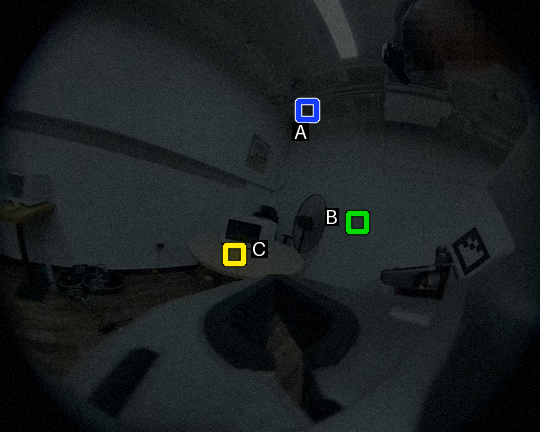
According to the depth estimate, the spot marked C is 0.79 metres from the camera.
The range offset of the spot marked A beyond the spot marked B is 0.44 metres.
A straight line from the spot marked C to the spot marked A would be 2.84 metres long.
